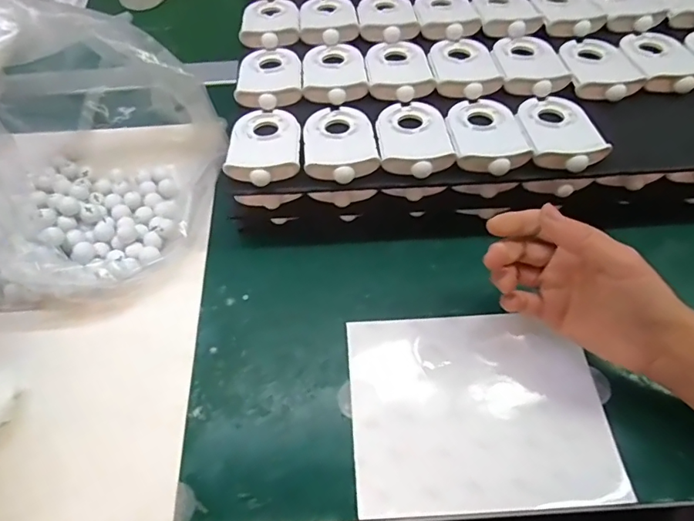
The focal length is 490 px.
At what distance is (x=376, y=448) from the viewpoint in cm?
33.0

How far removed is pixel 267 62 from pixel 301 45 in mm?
45

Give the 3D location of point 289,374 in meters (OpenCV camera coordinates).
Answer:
(-0.043, 0.085, 0.366)

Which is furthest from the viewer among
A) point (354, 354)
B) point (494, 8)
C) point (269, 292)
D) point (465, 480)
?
point (494, 8)

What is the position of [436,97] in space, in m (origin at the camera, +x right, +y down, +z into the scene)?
(0.082, -0.148, 0.445)

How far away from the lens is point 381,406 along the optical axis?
346 millimetres

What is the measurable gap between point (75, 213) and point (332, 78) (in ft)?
0.851

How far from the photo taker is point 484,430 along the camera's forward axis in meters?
0.330

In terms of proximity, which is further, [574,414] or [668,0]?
[668,0]

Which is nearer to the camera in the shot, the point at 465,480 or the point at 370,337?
the point at 465,480

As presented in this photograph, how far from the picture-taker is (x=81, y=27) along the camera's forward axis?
39.5cm

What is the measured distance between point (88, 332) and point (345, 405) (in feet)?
0.674

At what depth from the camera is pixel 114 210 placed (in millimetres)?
448

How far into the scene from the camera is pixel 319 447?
336mm

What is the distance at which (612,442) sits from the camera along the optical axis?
331mm

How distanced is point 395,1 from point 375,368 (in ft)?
1.299

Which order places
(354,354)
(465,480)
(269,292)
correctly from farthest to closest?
(269,292)
(354,354)
(465,480)

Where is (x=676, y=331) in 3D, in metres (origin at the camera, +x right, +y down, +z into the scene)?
(0.193, 0.041, 0.288)

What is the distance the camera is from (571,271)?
0.341 metres

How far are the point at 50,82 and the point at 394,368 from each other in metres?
0.442

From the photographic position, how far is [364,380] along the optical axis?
357 millimetres

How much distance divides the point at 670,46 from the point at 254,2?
0.423 m

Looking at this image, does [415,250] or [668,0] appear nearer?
[415,250]
